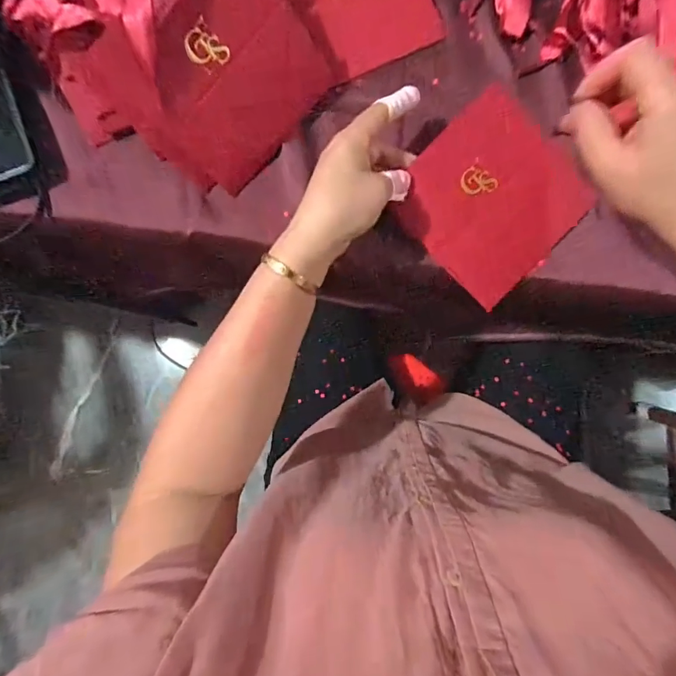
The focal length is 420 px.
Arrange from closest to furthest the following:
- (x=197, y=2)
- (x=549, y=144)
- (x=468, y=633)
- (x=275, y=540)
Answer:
(x=468, y=633)
(x=275, y=540)
(x=197, y=2)
(x=549, y=144)

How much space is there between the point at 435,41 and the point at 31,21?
13.06 inches

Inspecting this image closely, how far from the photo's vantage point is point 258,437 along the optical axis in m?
0.333

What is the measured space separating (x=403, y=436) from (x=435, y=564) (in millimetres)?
223

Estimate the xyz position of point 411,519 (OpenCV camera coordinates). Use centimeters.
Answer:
(4.9, 12.0, 27.5)

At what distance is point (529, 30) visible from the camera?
393 mm

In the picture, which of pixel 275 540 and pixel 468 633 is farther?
pixel 275 540

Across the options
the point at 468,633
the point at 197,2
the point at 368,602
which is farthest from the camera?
the point at 197,2

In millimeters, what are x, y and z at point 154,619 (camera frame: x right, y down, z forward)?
(-94, 145, 215)

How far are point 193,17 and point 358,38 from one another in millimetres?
154

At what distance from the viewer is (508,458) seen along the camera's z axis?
443mm

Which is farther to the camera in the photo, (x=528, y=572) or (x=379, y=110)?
(x=379, y=110)

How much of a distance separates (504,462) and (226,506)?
281 millimetres

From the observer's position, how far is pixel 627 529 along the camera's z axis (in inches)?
11.72

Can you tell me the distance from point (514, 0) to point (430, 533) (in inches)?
17.81

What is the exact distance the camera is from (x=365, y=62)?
40.2 cm

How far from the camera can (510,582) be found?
22.5cm

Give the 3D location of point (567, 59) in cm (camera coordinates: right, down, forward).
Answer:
(20.9, -25.2, 39.0)

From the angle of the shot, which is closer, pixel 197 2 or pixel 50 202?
pixel 197 2

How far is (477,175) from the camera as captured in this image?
368mm

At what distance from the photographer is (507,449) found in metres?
0.460

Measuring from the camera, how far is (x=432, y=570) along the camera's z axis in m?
0.233

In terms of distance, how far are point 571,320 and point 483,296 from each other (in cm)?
19.3
